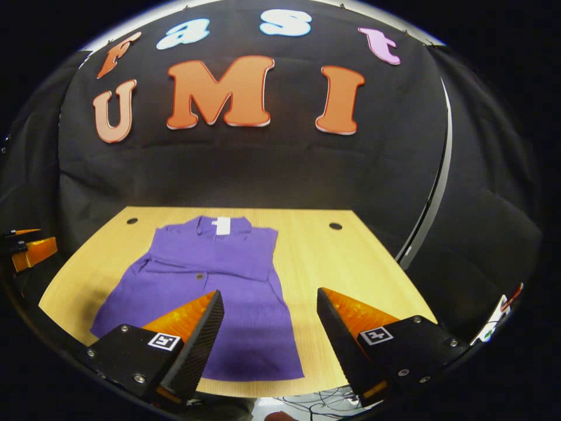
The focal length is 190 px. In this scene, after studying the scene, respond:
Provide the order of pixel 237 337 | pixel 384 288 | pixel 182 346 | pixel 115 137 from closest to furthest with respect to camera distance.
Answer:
pixel 182 346 → pixel 237 337 → pixel 384 288 → pixel 115 137

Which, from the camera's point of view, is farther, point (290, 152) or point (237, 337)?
point (290, 152)

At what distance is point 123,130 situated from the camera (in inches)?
17.97

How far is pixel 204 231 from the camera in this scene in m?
0.59

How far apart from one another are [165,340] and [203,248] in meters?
0.47

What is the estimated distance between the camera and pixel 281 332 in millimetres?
289

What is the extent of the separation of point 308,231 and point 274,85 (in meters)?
0.57

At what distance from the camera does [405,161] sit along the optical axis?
0.67m

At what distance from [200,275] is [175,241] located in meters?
0.18

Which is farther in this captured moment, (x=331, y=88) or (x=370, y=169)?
(x=370, y=169)

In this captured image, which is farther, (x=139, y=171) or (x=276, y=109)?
(x=139, y=171)

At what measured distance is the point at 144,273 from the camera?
354 millimetres

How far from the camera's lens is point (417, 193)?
2.453 feet

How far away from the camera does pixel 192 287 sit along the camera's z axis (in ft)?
1.16

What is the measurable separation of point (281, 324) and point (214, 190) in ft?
1.89

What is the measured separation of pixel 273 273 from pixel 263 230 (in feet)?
0.71

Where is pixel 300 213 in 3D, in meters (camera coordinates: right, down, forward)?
(0.086, 0.012, 0.795)

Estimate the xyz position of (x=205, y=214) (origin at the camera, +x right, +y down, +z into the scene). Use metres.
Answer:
(-0.300, 0.016, 0.713)

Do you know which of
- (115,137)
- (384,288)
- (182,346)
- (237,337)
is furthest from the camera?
(115,137)

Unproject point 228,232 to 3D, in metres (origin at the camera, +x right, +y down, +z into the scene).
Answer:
(-0.171, 0.082, 0.597)

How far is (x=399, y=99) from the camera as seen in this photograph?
1.650 ft

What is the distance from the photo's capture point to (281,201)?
2.492ft

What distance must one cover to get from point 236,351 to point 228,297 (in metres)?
0.14
